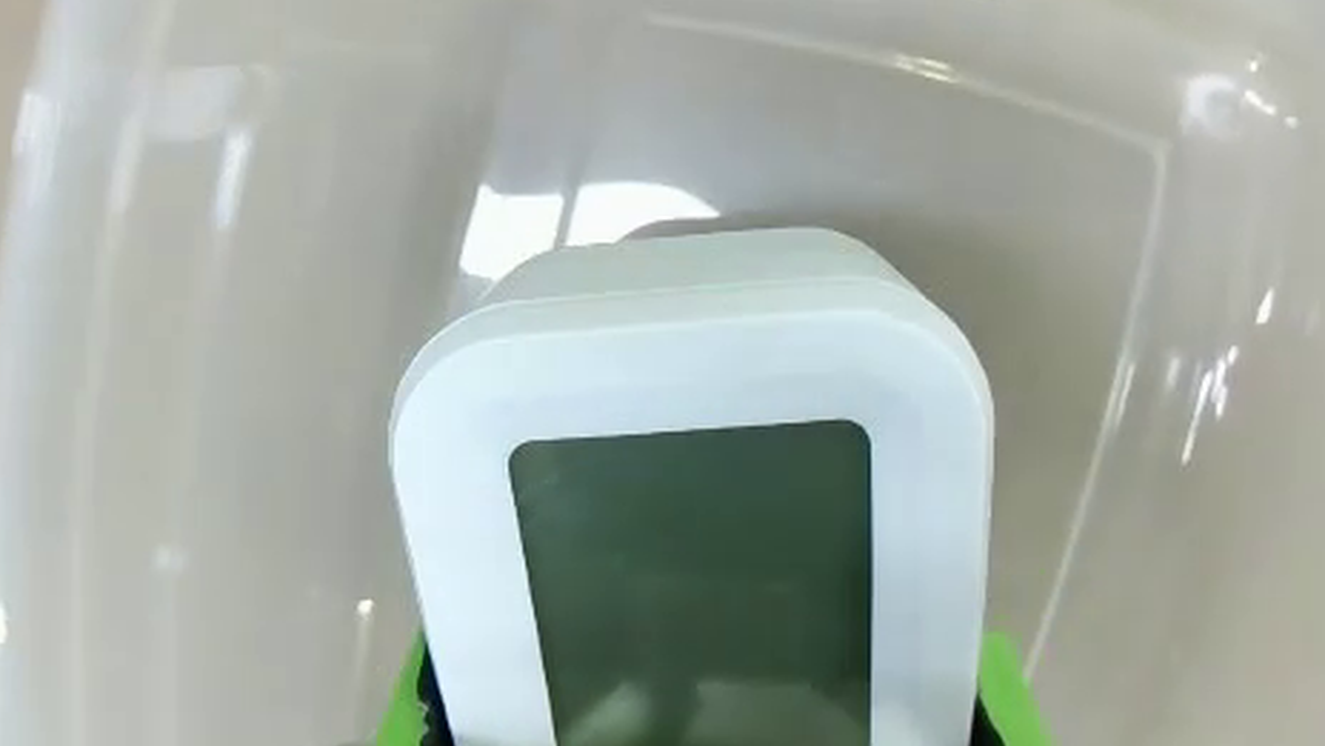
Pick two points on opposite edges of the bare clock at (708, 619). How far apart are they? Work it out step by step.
Actual span ≈ 6.1 cm
Opposite edges: (425, 608), (978, 630)
Span in the image = sqrt((978 - 425)^2 + (630 - 608)^2) = 553 px
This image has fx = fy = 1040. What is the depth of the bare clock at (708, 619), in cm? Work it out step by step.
Depth = focal length * actual span / span in the image = 1040 * 6.1 / 553 = 11.5 cm
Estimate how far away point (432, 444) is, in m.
0.106
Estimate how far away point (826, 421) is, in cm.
10.2
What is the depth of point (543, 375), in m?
0.103
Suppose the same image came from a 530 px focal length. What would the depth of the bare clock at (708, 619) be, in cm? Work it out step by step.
Depth = focal length * actual span / span in the image = 530 * 6.1 / 553 = 5.8 cm
